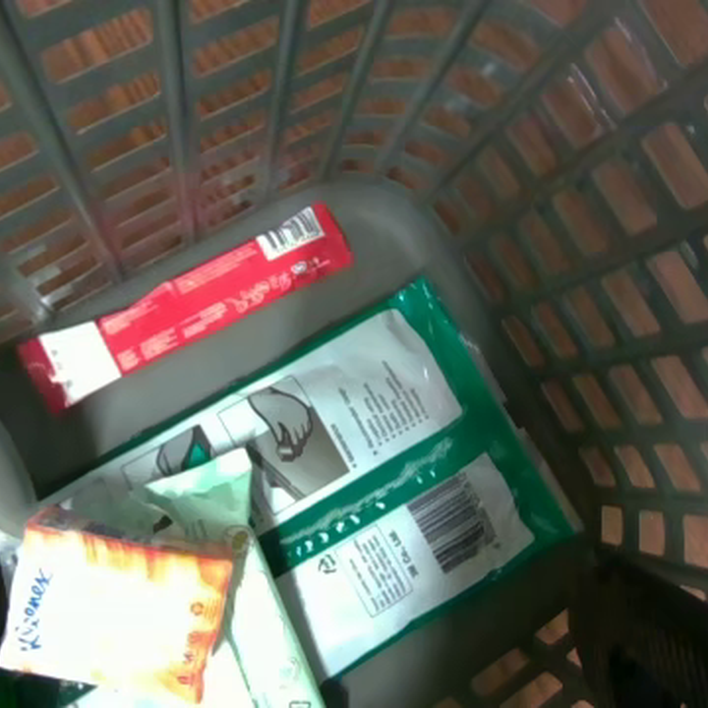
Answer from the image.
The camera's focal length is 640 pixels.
Q: Treating the picture as a map oriented with north at the top, which is further south: the mint wipes pack at pixel (404, 502) or the long red pack at pixel (85, 354)?
A. the long red pack
B. the mint wipes pack
A: B
Q: If fog creeps into the image from the top edge, which of the long red pack at pixel (85, 354) or the mint wipes pack at pixel (404, 502) is swallowed first?
A. the mint wipes pack
B. the long red pack
A: B
Q: Picture this frame reflected across its horizontal center line. On which side of the long red pack at pixel (85, 354), right or left, does the mint wipes pack at pixel (404, 502) land?
A. right
B. left
A: A
Q: Measuring the gap starting at the long red pack at pixel (85, 354) and ending at the gripper, which direction would the ruler point, from the camera's view, right or left?
A. right
B. left
A: A
